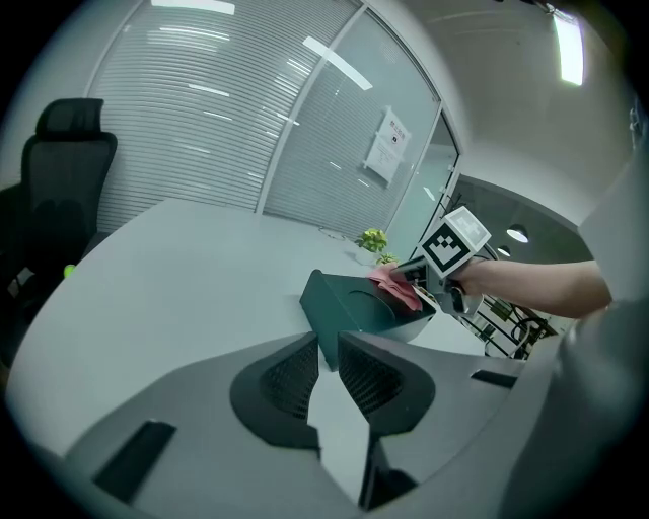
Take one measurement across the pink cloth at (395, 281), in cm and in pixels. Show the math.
Physical span ≈ 12.9 cm
Endpoints: (378, 266), (422, 306)
Span in the image = √((422 − 378)² + (306 − 266)²) = 59 px
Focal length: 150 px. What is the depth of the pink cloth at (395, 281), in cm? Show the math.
Distance from the camera = focal length × physical span ÷ span in the image = 150 × 12.9 ÷ 59 = 32.8 cm
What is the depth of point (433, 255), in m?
0.195
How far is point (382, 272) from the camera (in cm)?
33.3
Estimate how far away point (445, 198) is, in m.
1.613
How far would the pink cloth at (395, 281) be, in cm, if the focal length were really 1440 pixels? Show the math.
Distance from the camera = focal length × physical span ÷ span in the image = 1440 × 12.9 ÷ 59 = 314.8 cm
